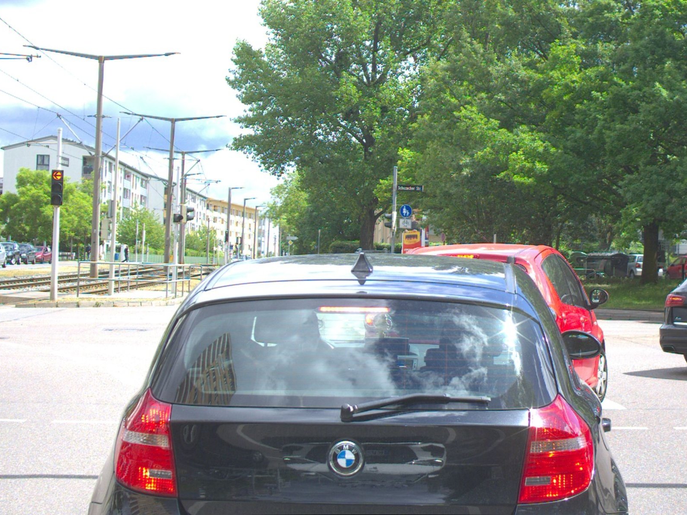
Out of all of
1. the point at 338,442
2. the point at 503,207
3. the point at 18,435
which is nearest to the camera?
the point at 338,442

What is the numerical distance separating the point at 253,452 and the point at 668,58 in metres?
36.1

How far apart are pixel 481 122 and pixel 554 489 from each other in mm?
40917

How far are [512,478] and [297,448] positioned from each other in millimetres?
608

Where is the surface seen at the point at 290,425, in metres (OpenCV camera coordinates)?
(-0.15, 0.48, 4.21)

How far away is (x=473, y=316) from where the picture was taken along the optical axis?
4372 mm

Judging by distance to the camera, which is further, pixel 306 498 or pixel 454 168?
pixel 454 168

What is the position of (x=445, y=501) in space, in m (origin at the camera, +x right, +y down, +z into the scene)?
(0.29, 0.68, 4.10)

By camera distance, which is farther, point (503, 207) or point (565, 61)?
point (503, 207)

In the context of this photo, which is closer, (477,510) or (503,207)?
(477,510)

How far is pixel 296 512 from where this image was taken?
410cm

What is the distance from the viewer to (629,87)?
137ft

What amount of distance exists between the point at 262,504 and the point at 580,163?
3992 cm

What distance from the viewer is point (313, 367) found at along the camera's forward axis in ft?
18.9

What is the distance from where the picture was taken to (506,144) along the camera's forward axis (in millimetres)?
44604

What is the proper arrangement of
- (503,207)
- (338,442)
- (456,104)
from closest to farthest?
(338,442), (503,207), (456,104)

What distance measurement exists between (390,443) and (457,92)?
49.6 meters

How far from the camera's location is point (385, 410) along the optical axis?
4294 millimetres

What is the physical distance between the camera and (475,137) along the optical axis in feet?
166

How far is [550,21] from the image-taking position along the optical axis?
5269cm

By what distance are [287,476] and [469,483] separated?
52 centimetres

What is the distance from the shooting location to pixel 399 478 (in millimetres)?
4103

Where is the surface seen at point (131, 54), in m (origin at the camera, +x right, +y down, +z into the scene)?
(-9.09, -8.66, 63.17)
